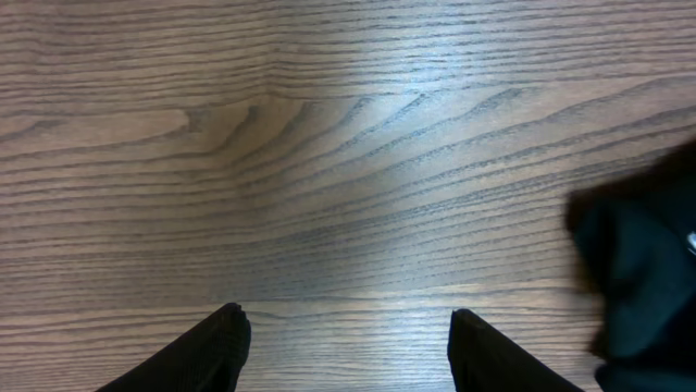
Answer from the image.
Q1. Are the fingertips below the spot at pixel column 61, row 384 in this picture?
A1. no

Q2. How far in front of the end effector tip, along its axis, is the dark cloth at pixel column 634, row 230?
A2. 10.4 cm

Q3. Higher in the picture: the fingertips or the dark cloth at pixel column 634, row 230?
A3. the dark cloth at pixel column 634, row 230

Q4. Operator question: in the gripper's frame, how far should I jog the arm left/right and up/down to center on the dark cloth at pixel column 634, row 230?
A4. right: 16.7 cm / down: 3.5 cm

